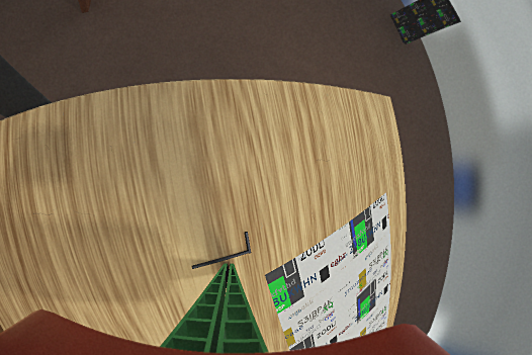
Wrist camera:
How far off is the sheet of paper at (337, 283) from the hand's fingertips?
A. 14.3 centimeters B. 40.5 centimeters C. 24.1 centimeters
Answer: A
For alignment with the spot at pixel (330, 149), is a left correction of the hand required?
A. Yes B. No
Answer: B
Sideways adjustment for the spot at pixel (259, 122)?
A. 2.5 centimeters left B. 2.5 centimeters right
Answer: B
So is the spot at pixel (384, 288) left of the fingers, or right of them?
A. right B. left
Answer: A
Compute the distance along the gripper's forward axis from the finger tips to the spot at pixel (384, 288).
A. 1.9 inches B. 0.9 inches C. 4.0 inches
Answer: C
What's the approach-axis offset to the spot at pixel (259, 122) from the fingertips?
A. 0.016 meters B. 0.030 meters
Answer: A
